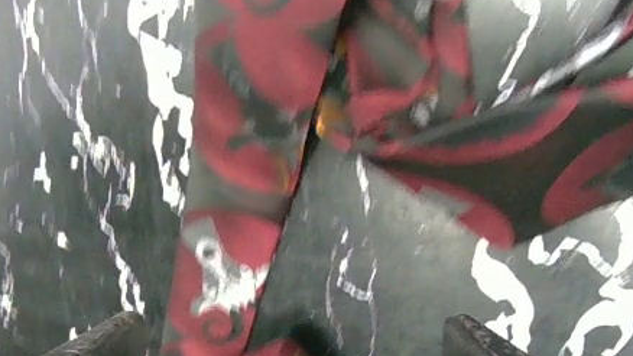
The distance from the fingertips to the limp red-and-black patterned fabric necktie located at (333, 57) is 11.7 cm.
